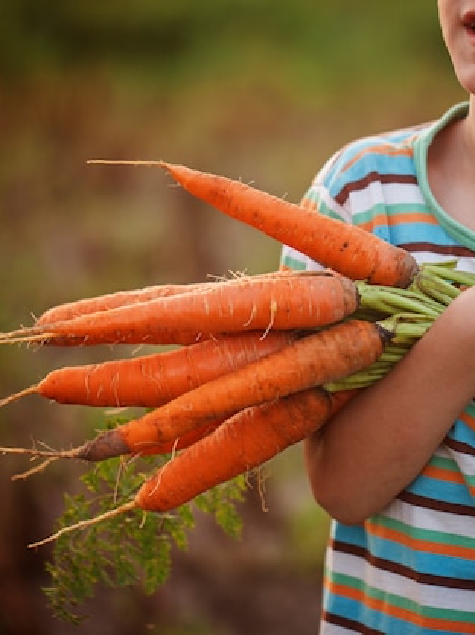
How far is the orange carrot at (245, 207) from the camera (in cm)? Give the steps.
Endpoints: (109, 159), (402, 287)
True span: about 19.8 cm
Span in the image = sqrt((402 - 109)^2 + (287 - 159)^2) = 320 px
Focal length: about 1610 px
Distance = focal length * true span / span in the image = 1610 * 19.8 / 320 = 99.6 cm
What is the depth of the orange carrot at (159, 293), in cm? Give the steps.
Endpoints: (36, 321), (289, 271)
True span: about 16.4 cm
Span in the image = sqrt((289 - 36)^2 + (321 - 271)^2) = 258 px
Distance = focal length * true span / span in the image = 1610 * 16.4 / 258 = 102.3 cm
